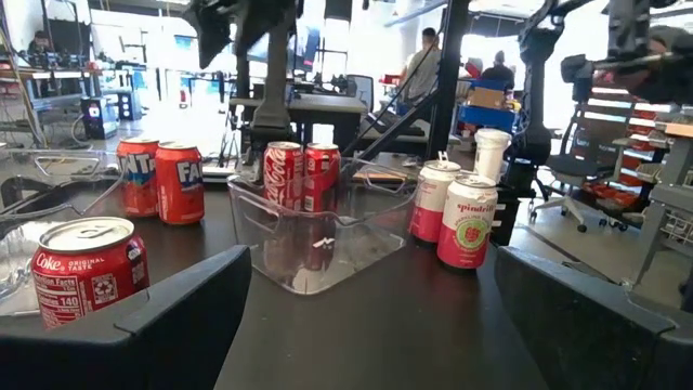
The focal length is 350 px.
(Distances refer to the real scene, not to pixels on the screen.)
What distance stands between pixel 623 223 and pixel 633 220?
12.2cm

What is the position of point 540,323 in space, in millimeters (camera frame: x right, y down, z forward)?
(47, 31, 85)

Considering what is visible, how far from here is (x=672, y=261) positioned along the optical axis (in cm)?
336.1

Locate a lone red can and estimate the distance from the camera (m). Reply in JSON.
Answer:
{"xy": [88, 270], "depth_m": 0.224}

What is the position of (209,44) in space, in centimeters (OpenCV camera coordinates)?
(-19.0, -20.9, 47.4)

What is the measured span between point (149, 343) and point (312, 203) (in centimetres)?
57.6

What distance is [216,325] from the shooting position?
83 mm

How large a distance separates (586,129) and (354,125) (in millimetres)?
3812

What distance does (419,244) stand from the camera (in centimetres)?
55.2

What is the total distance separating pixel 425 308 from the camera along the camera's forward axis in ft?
1.28

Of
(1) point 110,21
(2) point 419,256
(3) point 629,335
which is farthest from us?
(1) point 110,21

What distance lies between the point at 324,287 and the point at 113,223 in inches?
9.26

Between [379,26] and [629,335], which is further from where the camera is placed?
[379,26]

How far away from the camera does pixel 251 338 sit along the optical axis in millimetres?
329

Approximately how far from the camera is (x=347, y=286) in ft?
1.37

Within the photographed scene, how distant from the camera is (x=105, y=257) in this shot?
23.0 centimetres

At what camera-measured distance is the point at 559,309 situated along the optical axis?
0.08 meters

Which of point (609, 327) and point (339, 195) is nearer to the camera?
point (609, 327)
